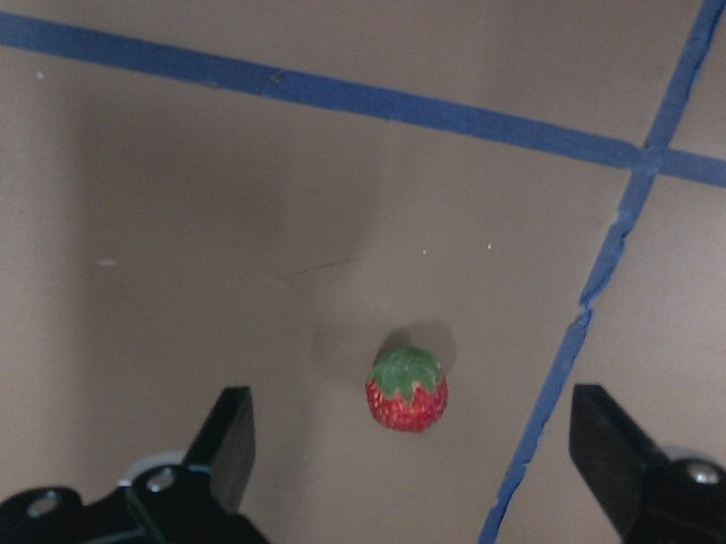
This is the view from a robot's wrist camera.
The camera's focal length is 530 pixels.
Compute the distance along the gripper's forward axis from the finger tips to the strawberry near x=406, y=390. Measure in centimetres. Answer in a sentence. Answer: The axial distance from the jaws to the strawberry near x=406, y=390 is 3.5 cm.
